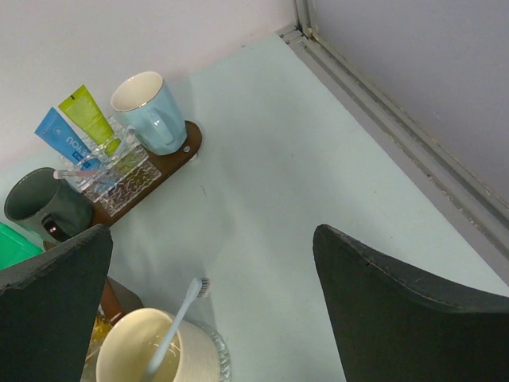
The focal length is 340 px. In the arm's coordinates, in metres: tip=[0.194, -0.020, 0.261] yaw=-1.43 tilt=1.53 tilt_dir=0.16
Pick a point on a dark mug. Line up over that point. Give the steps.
Dark mug: pixel (62, 208)
Going straight down, the gripper lands at: (307, 351)
Offset right in the picture ~ -0.282 m
Offset up in the picture ~ 0.182 m
Picture right, in the arm's axes = (cos(yaw), sin(yaw)) = (cos(-1.43), sin(-1.43)) = (0.140, -0.990)
Picture up, in the arm's axes = (-sin(yaw), cos(yaw)) = (0.990, 0.140)
Move = offset right * picture right + offset up * picture up = -0.282 * (0.140, -0.990) + 0.182 * (0.990, 0.140) = (0.141, 0.305) m
Goal = tip + move = (0.194, -0.020) + (0.141, 0.305) = (0.335, 0.285) m
Distance to move = sqrt(0.141**2 + 0.305**2) = 0.336 m
Lined up before moving (within 0.02 m)? 0.336 >= 0.02, so no
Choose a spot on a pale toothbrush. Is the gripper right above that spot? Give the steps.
Pale toothbrush: pixel (198, 290)
Going straight down, the gripper lands at: (307, 351)
Offset right in the picture ~ -0.064 m
Offset up in the picture ~ 0.028 m
Picture right, in the arm's axes = (cos(yaw), sin(yaw)) = (cos(-1.43), sin(-1.43)) = (0.140, -0.990)
Picture up, in the arm's axes = (-sin(yaw), cos(yaw)) = (0.990, 0.140)
Move = offset right * picture right + offset up * picture up = -0.064 * (0.140, -0.990) + 0.028 * (0.990, 0.140) = (0.019, 0.067) m
Goal = tip + move = (0.194, -0.020) + (0.019, 0.067) = (0.213, 0.047) m
Distance to move = sqrt(0.019**2 + 0.067**2) = 0.070 m
Lined up (within 0.02 m)? 0.070 >= 0.02, so no
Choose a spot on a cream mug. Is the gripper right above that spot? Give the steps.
Cream mug: pixel (188, 365)
Going straight down, the gripper lands at: (307, 351)
Offset right in the picture ~ -0.093 m
Offset up in the picture ~ -0.018 m
Picture right, in the arm's axes = (cos(yaw), sin(yaw)) = (cos(-1.43), sin(-1.43)) = (0.140, -0.990)
Picture up, in the arm's axes = (-sin(yaw), cos(yaw)) = (0.990, 0.140)
Move = offset right * picture right + offset up * picture up = -0.093 * (0.140, -0.990) + (-0.018) * (0.990, 0.140) = (-0.031, 0.090) m
Goal = tip + move = (0.194, -0.020) + (-0.031, 0.090) = (0.163, 0.070) m
Distance to move = sqrt((-0.031)**2 + 0.090**2) = 0.095 m
Lined up (within 0.02 m)? 0.095 >= 0.02, so no
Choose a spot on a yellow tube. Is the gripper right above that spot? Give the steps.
Yellow tube: pixel (79, 107)
Going straight down, the gripper lands at: (307, 351)
Offset right in the picture ~ -0.229 m
Offset up in the picture ~ 0.292 m
Picture right, in the arm's axes = (cos(yaw), sin(yaw)) = (cos(-1.43), sin(-1.43)) = (0.140, -0.990)
Picture up, in the arm's axes = (-sin(yaw), cos(yaw)) = (0.990, 0.140)
Move = offset right * picture right + offset up * picture up = -0.229 * (0.140, -0.990) + 0.292 * (0.990, 0.140) = (0.257, 0.268) m
Goal = tip + move = (0.194, -0.020) + (0.257, 0.268) = (0.451, 0.248) m
Distance to move = sqrt(0.257**2 + 0.268**2) = 0.371 m
Lined up (within 0.02 m)? 0.371 >= 0.02, so no
